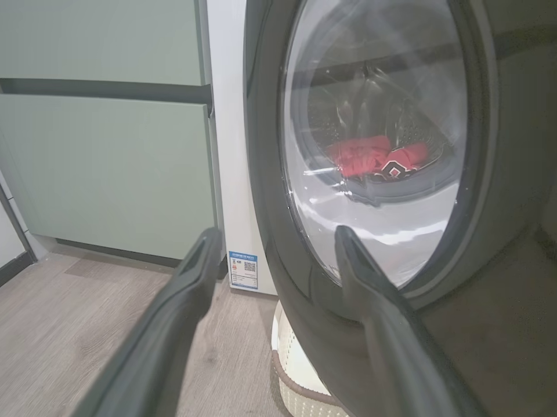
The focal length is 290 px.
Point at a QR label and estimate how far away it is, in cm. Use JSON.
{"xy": [243, 270], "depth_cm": 70.2}
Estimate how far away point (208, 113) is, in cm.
52.5
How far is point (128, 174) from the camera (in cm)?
62.9
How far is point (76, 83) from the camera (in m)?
0.550
